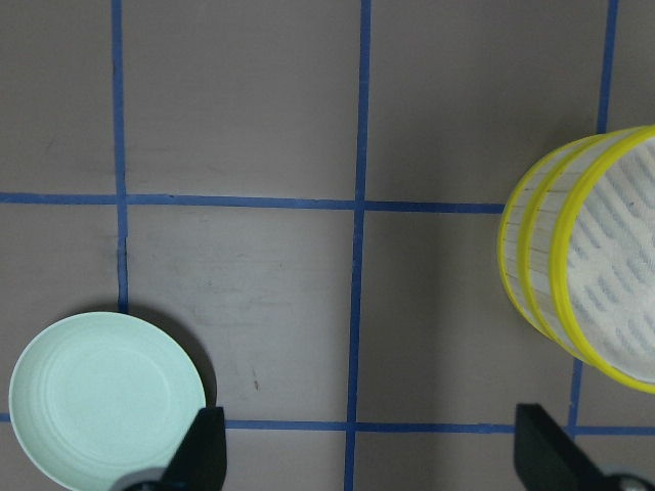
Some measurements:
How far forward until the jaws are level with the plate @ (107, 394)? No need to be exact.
0.33 m
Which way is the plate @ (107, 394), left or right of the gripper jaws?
left
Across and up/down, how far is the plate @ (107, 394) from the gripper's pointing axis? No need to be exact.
left 0.25 m and down 0.14 m
